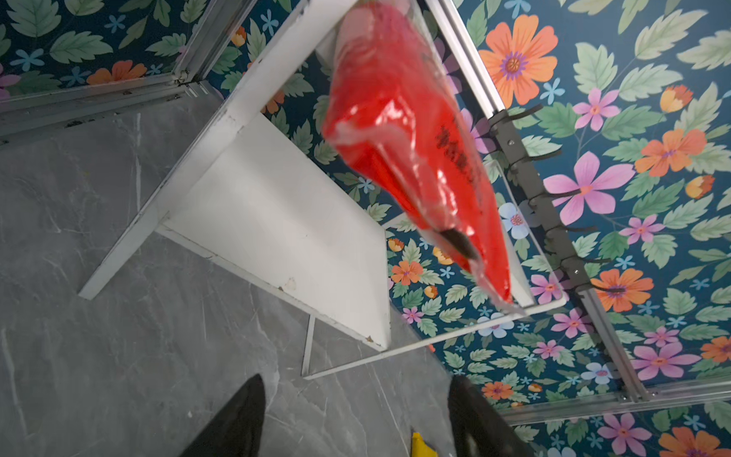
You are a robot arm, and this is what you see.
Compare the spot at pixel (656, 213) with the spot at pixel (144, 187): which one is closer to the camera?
spot at pixel (144, 187)
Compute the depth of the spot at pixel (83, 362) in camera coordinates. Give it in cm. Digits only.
25.1
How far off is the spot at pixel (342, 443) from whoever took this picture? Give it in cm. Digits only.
43.3
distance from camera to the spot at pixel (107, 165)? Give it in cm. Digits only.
33.7
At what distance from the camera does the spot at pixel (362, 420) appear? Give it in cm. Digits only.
48.3
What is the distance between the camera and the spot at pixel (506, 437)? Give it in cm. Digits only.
6.6
